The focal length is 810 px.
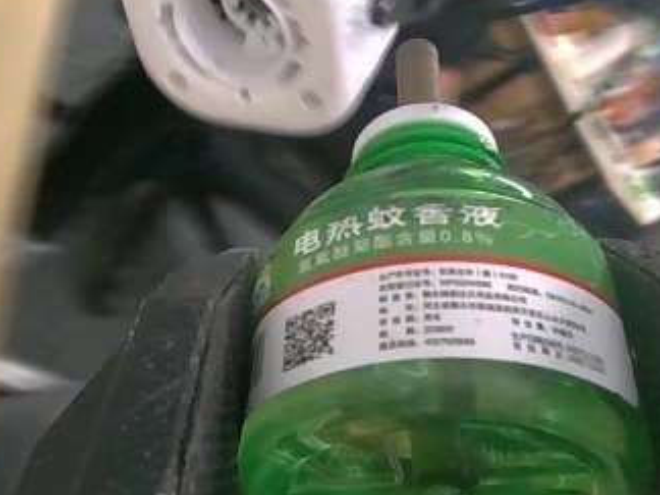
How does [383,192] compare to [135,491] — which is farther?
[383,192]

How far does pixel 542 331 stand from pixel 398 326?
13 mm

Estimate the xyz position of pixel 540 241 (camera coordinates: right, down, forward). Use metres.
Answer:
(0.020, -0.001, 0.077)

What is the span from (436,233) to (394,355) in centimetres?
1.4

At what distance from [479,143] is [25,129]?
1.249 feet

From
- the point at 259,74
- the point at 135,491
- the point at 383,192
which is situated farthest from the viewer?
the point at 259,74

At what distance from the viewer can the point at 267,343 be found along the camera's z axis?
3.08 inches

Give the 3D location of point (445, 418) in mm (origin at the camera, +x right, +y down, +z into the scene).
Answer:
(10, 14, 68)

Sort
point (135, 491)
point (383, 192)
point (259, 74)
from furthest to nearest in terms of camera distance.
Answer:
1. point (259, 74)
2. point (383, 192)
3. point (135, 491)

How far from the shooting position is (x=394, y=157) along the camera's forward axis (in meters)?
0.101

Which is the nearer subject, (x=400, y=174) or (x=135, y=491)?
(x=135, y=491)

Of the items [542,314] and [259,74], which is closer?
[542,314]

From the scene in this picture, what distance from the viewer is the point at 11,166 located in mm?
411

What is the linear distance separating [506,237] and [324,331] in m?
0.019

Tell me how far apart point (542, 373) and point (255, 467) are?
0.028m

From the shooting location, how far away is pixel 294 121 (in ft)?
0.546

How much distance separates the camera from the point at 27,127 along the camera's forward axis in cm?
43.3

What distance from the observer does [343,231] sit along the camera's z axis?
79 millimetres

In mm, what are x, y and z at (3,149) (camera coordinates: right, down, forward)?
(-167, -50, 411)

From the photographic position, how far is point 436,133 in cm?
10.0

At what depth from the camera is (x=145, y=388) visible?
0.067m

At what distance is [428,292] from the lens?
0.232ft

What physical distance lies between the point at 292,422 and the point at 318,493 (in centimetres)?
1.2
